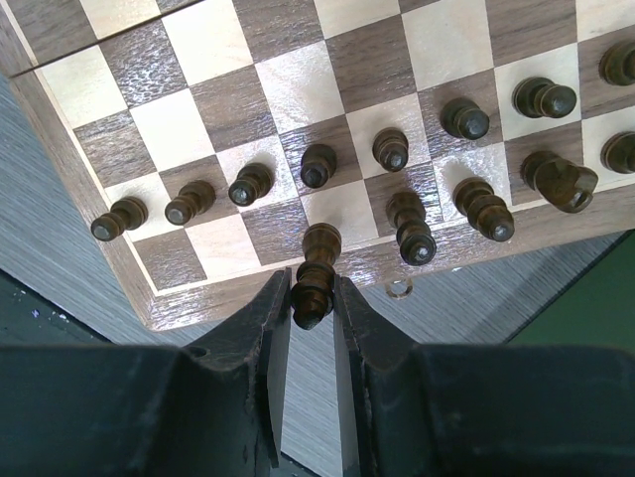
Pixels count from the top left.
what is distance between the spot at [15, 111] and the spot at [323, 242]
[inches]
7.1 inches
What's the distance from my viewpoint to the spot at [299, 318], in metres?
0.136 metres
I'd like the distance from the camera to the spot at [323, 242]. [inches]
6.6 inches
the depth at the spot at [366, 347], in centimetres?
7.9 centimetres
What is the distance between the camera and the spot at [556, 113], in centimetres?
13.3 centimetres
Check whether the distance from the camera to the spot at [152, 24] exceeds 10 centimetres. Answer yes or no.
yes
